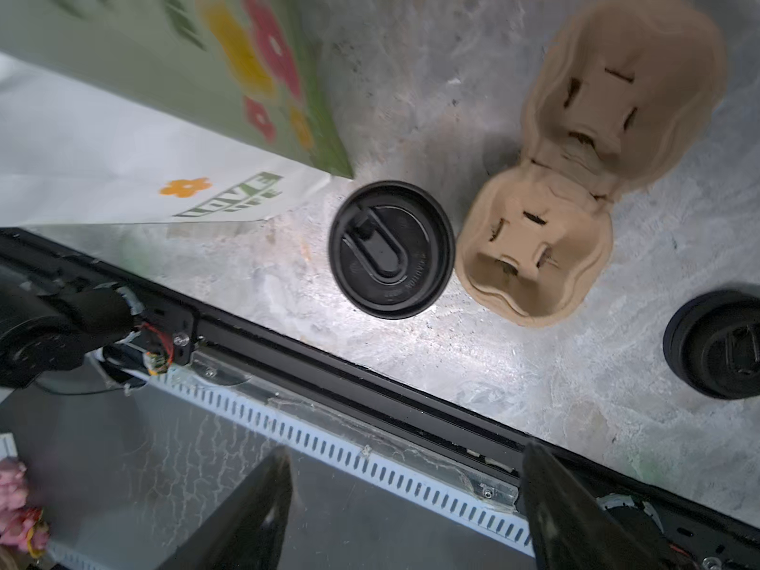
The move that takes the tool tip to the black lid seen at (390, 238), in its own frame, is 1cm left, 2cm up and 13cm forward.
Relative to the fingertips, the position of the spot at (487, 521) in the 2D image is lower.
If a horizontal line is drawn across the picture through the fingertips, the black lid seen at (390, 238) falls above it.
